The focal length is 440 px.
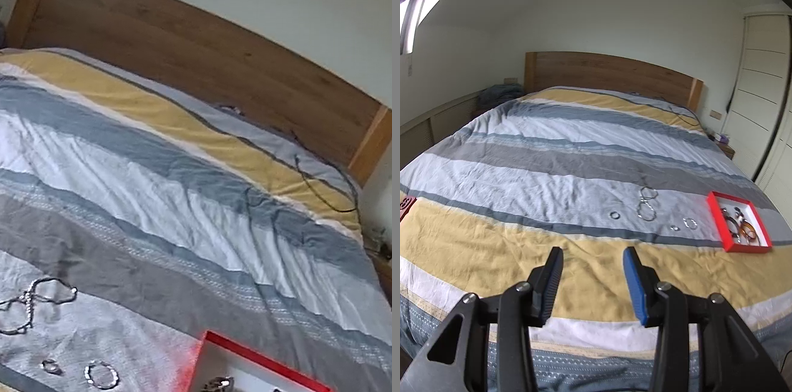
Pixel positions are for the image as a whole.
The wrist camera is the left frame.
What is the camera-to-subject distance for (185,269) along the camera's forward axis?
768 millimetres

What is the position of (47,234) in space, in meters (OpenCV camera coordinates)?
(-0.232, 0.056, 0.664)

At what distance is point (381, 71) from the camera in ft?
6.262

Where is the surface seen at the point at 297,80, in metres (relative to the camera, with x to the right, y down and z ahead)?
(0.458, -0.531, 1.921)

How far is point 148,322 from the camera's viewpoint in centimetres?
58.6

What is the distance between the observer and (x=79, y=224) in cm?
74.5

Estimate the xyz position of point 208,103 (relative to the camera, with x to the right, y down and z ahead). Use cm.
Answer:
(6.1, -41.1, 192.4)

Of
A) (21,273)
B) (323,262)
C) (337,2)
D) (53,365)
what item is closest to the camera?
(53,365)

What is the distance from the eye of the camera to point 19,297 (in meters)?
0.518

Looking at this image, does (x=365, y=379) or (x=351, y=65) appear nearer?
(x=365, y=379)

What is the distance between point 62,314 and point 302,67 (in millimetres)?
1690

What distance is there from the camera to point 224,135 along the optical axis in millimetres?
1658

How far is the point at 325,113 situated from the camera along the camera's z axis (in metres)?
1.949

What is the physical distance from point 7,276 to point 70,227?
0.185 metres

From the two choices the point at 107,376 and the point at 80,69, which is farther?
the point at 80,69

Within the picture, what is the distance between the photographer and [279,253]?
1051mm

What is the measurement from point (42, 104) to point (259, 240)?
77.5cm

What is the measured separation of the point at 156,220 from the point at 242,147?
841 millimetres

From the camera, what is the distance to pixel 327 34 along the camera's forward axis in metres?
1.883

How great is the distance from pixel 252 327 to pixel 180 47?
1522 millimetres

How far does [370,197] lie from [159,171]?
4.422 feet

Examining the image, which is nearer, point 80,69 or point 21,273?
point 21,273

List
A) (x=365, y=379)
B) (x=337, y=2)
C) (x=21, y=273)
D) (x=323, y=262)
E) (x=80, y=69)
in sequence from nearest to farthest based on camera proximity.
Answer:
(x=21, y=273) < (x=365, y=379) < (x=323, y=262) < (x=80, y=69) < (x=337, y=2)
